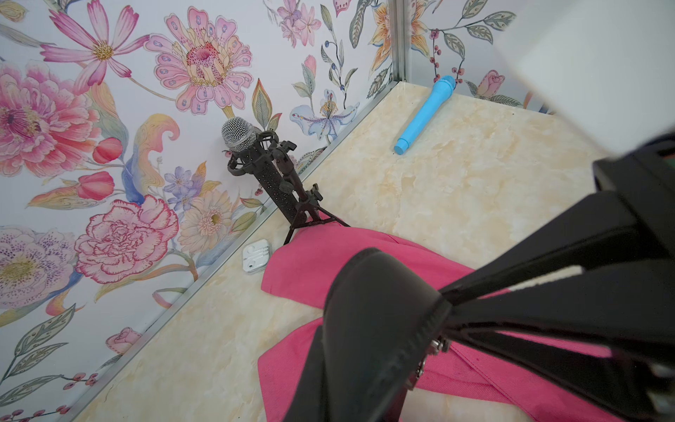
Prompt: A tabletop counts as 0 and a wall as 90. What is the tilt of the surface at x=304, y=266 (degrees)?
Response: Approx. 30°.

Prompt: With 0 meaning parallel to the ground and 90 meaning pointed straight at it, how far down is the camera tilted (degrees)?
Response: Approx. 53°.

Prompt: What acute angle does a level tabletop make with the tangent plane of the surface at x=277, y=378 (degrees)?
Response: Approx. 9°.

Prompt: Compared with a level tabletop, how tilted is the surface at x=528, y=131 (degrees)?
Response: Approx. 0°.

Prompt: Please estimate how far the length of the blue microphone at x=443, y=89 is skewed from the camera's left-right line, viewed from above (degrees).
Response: Approx. 48°.

